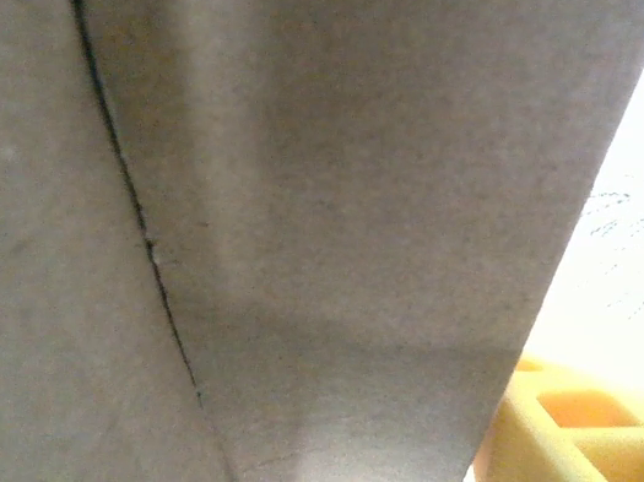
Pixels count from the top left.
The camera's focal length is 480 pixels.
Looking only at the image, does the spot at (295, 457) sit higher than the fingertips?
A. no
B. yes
A.
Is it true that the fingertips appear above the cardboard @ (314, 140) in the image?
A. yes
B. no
B.
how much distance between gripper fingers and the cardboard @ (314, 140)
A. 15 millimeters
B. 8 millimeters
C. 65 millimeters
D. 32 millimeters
C.
